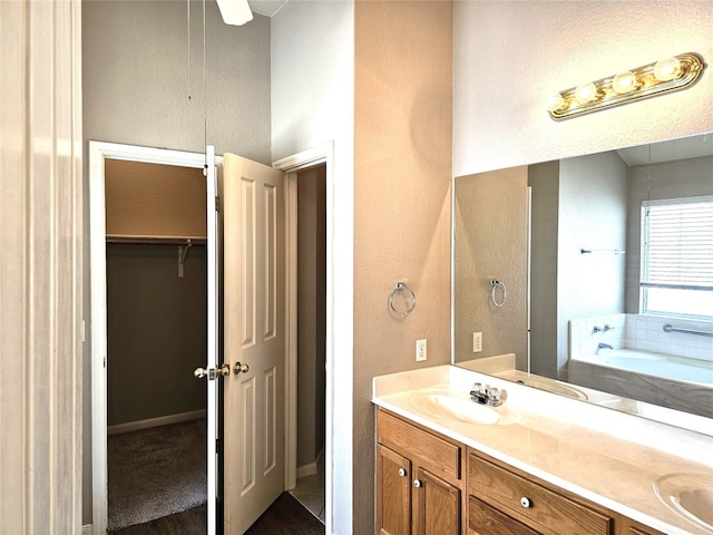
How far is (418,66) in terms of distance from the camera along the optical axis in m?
2.42

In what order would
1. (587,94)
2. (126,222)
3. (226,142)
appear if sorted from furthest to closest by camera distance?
1. (126,222)
2. (226,142)
3. (587,94)

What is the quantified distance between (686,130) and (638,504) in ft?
4.04

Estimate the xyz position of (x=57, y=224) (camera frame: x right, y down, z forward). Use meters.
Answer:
(-0.20, -0.03, 0.32)

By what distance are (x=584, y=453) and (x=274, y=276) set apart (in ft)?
6.12

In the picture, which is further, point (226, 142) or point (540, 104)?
point (226, 142)

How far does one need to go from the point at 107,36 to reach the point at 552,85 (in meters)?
2.28

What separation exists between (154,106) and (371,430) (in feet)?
7.00

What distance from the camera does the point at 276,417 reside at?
2.94m

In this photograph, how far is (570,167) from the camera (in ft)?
6.61

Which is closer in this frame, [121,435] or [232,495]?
[232,495]

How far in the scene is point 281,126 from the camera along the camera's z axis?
293 centimetres

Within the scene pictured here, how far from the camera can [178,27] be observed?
271cm

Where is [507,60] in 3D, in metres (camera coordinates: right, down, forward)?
(0.72, -0.99, 2.24)

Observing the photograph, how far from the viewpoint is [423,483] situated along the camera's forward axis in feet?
6.73

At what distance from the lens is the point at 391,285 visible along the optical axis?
236cm

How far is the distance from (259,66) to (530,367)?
241cm

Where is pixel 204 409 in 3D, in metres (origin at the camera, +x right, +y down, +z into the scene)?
(-1.44, 1.35, 4.46)

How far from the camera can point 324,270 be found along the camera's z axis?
3.40 metres

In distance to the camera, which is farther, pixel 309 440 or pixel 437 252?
pixel 309 440

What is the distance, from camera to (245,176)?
2.53 metres

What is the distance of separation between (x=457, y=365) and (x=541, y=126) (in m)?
1.27

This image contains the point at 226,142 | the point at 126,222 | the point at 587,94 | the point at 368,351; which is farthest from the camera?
the point at 126,222
